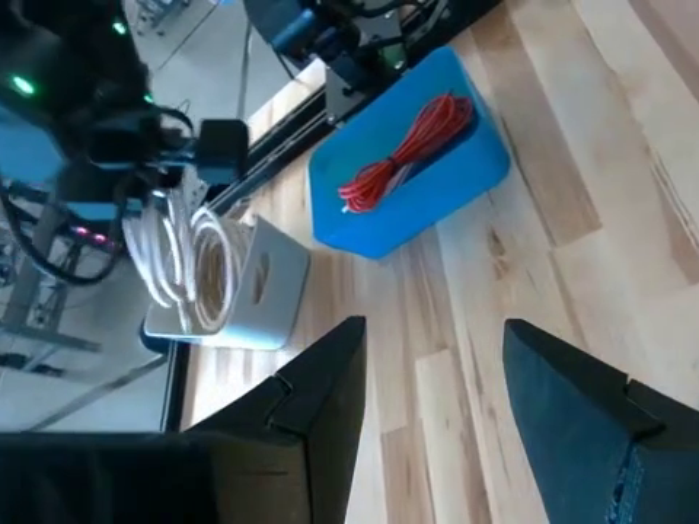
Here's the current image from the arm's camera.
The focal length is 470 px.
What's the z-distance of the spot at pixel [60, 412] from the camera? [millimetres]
3471
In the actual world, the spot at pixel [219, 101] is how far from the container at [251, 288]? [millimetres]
3376
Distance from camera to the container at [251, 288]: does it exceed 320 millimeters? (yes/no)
yes
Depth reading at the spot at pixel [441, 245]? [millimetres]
427
